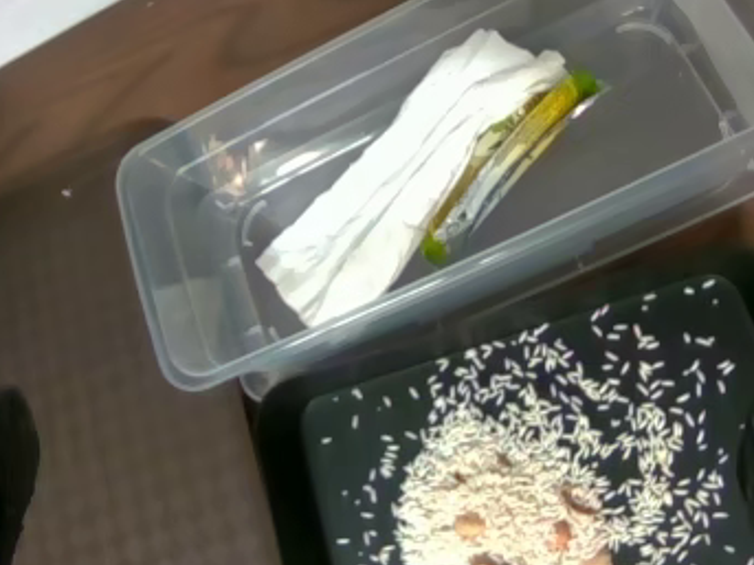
Prompt: Would you need to slide right to line up with the white napkin at pixel <333, 260>? Yes or no?
Response: no

Prompt: In the direction the gripper is pointing, how far off is the black tray at pixel <739, 306>, in cm? Say it as you would aloud.
Response: twenty-three centimetres

Prompt: Sideways adjustment for the black tray at pixel <739, 306>, in cm? Say it as you would aloud.
Response: right: eighteen centimetres

